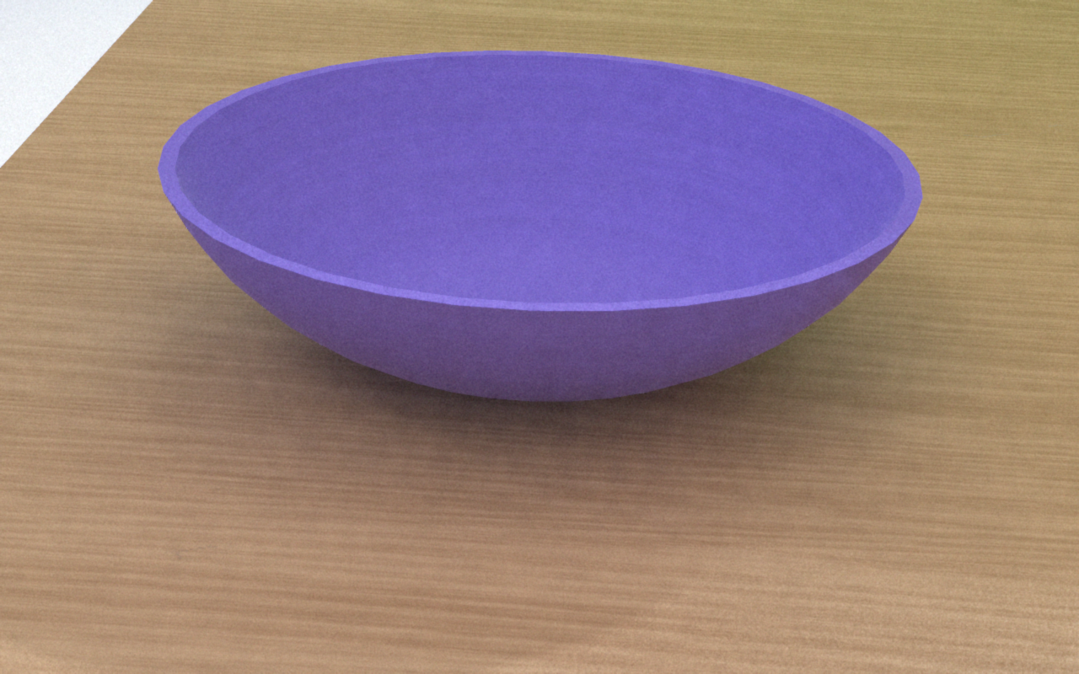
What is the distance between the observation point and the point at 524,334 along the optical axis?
336 mm

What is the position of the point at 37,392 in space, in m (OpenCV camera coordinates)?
(-0.086, 0.009, 0.375)

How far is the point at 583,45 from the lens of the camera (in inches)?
22.66

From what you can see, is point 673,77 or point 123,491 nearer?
point 123,491

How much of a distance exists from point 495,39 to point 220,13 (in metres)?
0.08

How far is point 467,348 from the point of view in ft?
1.12

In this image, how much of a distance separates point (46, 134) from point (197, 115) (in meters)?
0.10

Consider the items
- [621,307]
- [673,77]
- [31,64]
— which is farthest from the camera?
[31,64]

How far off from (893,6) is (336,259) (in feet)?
0.85

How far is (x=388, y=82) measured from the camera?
0.45 metres

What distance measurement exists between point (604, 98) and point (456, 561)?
152mm

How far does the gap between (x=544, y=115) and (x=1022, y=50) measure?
7.39 inches

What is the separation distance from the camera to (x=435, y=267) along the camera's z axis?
42.2cm

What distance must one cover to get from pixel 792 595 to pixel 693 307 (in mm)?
47

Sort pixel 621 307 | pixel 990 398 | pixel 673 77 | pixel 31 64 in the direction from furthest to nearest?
pixel 31 64, pixel 673 77, pixel 990 398, pixel 621 307

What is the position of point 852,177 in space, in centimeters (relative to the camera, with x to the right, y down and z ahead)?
(5.9, -3.0, 41.2)

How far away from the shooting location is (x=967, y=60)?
0.57 meters

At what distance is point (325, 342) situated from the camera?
36.2cm

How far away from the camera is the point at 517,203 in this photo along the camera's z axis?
17.46 inches

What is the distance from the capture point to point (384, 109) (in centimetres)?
44.4

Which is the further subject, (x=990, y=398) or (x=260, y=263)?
(x=990, y=398)

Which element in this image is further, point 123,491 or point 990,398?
point 990,398

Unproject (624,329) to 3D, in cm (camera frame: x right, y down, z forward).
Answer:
(1.3, -0.1, 33.7)
